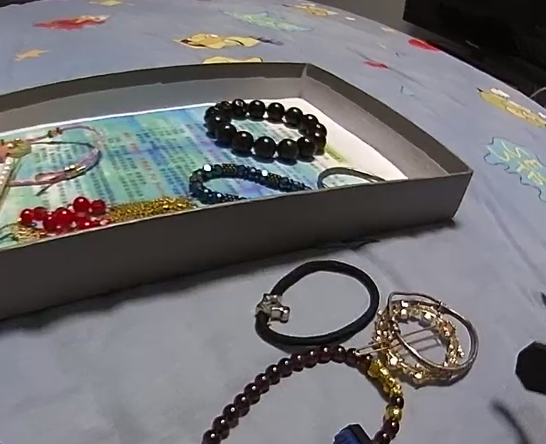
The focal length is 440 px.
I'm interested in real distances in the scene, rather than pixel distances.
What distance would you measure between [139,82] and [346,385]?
26.3cm

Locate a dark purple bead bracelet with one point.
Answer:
(296, 417)

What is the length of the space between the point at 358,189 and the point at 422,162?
0.110 metres

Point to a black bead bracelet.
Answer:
[265,130]

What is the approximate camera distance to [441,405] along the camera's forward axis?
0.148 metres

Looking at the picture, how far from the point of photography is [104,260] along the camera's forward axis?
0.510 feet

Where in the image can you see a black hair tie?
[321,303]

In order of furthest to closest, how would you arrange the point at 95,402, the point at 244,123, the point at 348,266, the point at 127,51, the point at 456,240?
1. the point at 127,51
2. the point at 244,123
3. the point at 456,240
4. the point at 348,266
5. the point at 95,402

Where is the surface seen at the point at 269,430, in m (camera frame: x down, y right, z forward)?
(0.066, 0.001, 0.129)

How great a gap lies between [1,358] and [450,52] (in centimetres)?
178.5

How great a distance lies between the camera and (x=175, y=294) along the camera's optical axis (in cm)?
17.2

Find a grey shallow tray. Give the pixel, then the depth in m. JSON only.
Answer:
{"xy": [192, 267], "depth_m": 0.181}

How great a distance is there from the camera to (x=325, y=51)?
606 mm

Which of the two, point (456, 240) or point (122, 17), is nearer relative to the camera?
point (456, 240)

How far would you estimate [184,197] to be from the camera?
0.234 meters

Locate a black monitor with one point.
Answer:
[492, 3]

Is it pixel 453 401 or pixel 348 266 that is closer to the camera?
pixel 453 401

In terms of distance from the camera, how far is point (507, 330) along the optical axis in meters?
0.190

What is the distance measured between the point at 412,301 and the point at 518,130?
447 mm

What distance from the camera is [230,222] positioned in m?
0.177

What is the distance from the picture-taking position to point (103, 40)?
0.530m

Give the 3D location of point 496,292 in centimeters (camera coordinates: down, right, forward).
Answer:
(3.0, 12.2, 21.4)
